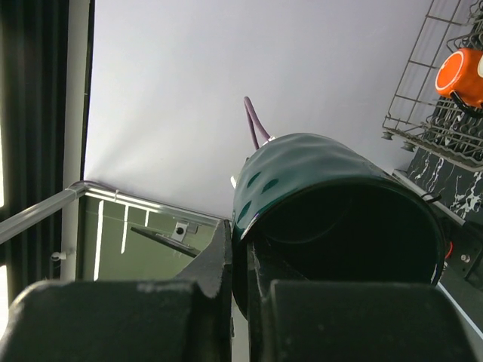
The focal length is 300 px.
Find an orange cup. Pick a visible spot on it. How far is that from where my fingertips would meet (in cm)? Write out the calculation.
Where the fingertips would meet: at (240, 222), depth: about 14.9 cm
Orange cup: at (458, 82), depth: about 50.3 cm
Ahead = object depth - fingertip depth = 50.3 - 14.9 = 35.4 cm
Right of the fingertips: about 37.1 cm
Down from the fingertips: about -19.5 cm
Distance = sqrt(ahead^2 + right^2 + down^2) = sqrt(35.4^2 + 37.1^2 + (-19.5)^2) = 54.9 cm
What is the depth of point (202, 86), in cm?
82.5
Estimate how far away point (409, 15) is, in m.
0.704
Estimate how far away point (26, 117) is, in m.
2.059
